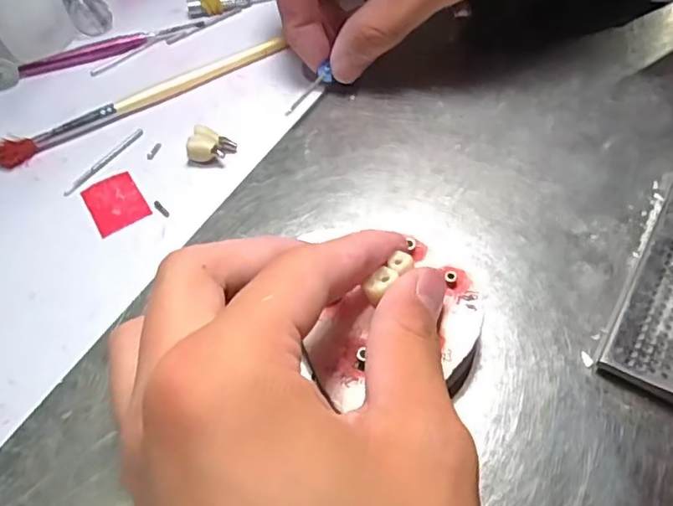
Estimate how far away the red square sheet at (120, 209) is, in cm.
24.2
